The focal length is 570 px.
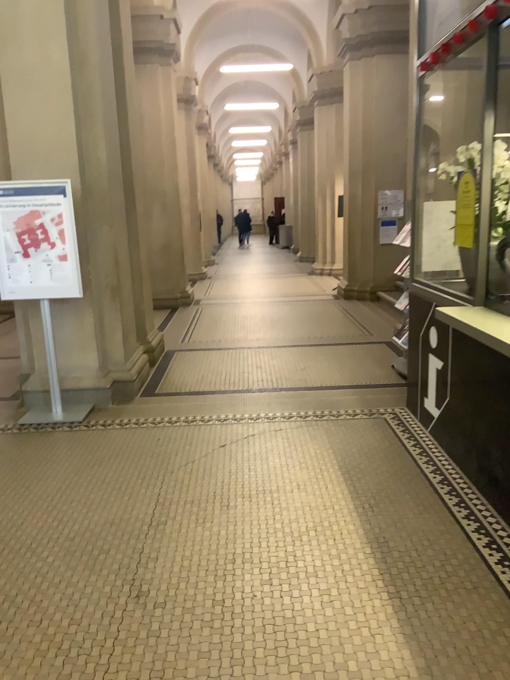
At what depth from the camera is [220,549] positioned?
103 inches

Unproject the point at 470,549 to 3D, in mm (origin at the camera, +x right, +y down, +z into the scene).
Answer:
(975, 980, 2553)

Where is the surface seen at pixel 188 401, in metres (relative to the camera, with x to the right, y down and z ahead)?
(-0.54, 0.57, 4.67)

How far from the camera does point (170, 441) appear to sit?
3.93 metres

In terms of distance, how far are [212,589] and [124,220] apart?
11.0ft

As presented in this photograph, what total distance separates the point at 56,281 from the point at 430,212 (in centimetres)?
281

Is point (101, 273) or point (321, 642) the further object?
point (101, 273)

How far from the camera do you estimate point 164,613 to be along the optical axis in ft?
7.25

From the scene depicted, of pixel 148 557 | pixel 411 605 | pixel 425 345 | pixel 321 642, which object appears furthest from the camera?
pixel 425 345

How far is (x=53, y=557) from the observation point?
2.60 metres

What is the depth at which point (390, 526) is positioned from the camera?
109 inches

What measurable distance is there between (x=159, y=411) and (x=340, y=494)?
1.85 m

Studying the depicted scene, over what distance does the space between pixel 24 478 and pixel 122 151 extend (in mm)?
2706

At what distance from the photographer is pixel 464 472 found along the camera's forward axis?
3209mm

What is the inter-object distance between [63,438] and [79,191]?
194 cm

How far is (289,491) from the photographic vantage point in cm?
317

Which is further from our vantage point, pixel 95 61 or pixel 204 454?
pixel 95 61

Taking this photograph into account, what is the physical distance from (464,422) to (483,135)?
5.14ft

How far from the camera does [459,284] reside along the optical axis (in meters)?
3.71

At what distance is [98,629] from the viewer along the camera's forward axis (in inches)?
84.2

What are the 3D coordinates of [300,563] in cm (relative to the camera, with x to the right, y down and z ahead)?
(20, 102, 250)

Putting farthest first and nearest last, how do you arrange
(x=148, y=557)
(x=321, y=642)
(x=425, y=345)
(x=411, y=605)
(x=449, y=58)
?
(x=425, y=345), (x=449, y=58), (x=148, y=557), (x=411, y=605), (x=321, y=642)

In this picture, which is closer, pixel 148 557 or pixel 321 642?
pixel 321 642
